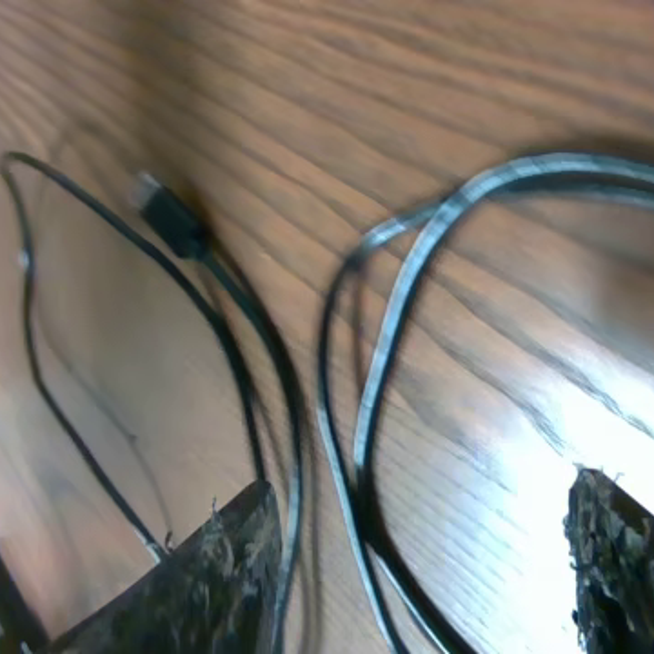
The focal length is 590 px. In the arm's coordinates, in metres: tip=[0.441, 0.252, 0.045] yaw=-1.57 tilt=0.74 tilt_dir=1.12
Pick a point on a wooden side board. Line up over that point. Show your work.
Wooden side board: at (616, 347)
Where the gripper would land: (557, 455)
Error right in the picture ~ 0.013 m
Error up in the picture ~ 0.026 m
Picture right, in the arm's axes = (cos(yaw), sin(yaw)) = (cos(-1.57), sin(-1.57)) = (0.001, -1.000)
Picture up, in the arm's axes = (-sin(yaw), cos(yaw)) = (1.000, 0.001)
Move = error right * picture right + error up * picture up = 0.013 * (0.001, -1.000) + 0.026 * (1.000, 0.001) = (0.026, -0.013) m
Target = tip + move = (0.441, 0.252) + (0.026, -0.013) = (0.467, 0.239) m
Length of the move = sqrt(0.026**2 + (-0.013)**2) = 0.029 m
Lined up already (within 0.02 m)? 0.029 >= 0.02, so no
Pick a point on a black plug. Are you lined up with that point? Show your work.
Black plug: at (171, 218)
Where the gripper would land: (557, 455)
Error right in the picture ~ -0.148 m
Error up in the picture ~ 0.057 m
Picture right, in the arm's axes = (cos(yaw), sin(yaw)) = (cos(-1.57), sin(-1.57)) = (0.001, -1.000)
Picture up, in the arm's axes = (-sin(yaw), cos(yaw)) = (1.000, 0.001)
Move = error right * picture right + error up * picture up = -0.148 * (0.001, -1.000) + 0.057 * (1.000, 0.001) = (0.057, 0.148) m
Target = tip + move = (0.441, 0.252) + (0.057, 0.148) = (0.498, 0.400) m
Length of the move = sqrt(0.057**2 + 0.148**2) = 0.159 m
Lined up (within 0.02 m)? 0.159 >= 0.02, so no
